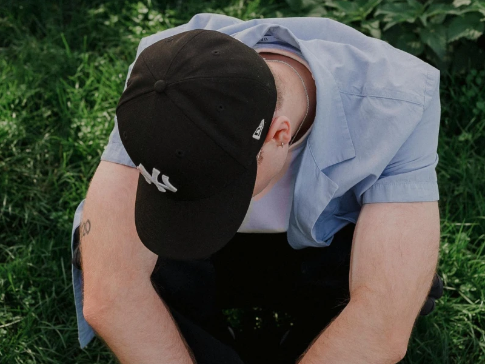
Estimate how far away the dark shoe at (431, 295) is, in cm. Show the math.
Edges: (438, 272), (420, 317)
Real size across the view: about 12.6 cm
Size in the image = sqrt((438 - 420)^2 + (317 - 272)^2) = 48 px
Focal length: about 780 px
Depth = focal length * real size / size in the image = 780 * 12.6 / 48 = 204.8 cm
